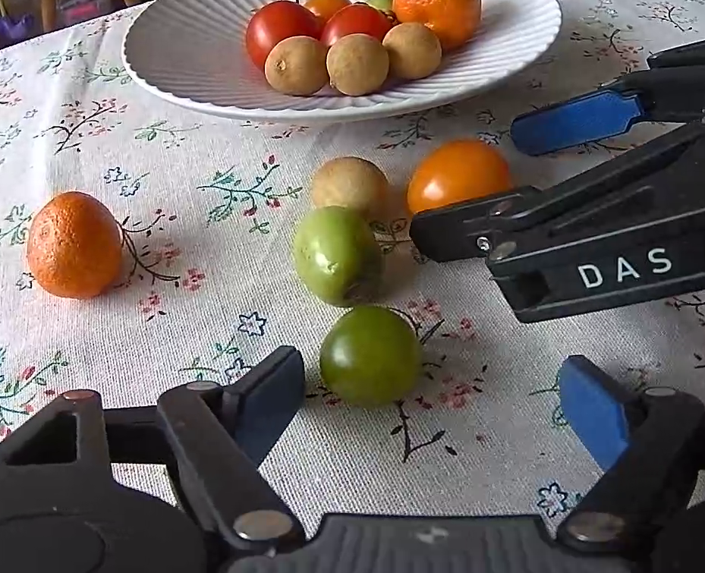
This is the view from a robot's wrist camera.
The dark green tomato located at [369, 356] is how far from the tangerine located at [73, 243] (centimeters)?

10 centimetres

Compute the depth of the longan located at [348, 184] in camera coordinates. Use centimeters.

19 centimetres

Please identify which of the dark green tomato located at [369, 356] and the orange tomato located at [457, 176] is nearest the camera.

The dark green tomato

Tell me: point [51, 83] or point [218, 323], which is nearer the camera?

Point [218, 323]

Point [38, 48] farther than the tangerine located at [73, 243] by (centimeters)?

16 centimetres

